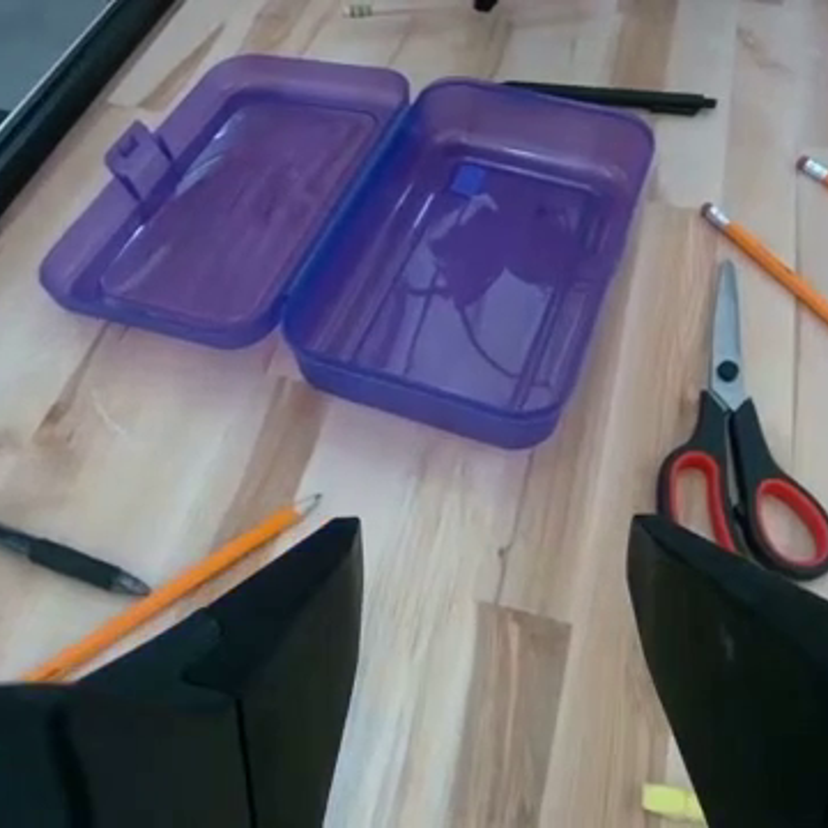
Input: What would it take, sideways and vertically, for the arm to point at the orange pencil near x=739, y=233, in inches? Use signs: + is left and down.
Output: [-6.3, -0.5]
Input: How far would my fingertips travel in a straight line to get to the lid near x=178, y=261, in inches?
Output: 13.9
Input: From the fingertips, how far forward (along the gripper axis) is the orange pencil near x=739, y=233, in inches?
Output: 13.2
Input: If the gripper moves 4.6 in in the direction it points, is it still short of the scissors near x=730, y=422, or not? Answer yes or no.
Output: Yes
Input: The scissors near x=730, y=422 - right of the hand or not? Answer yes or no.
Output: Yes
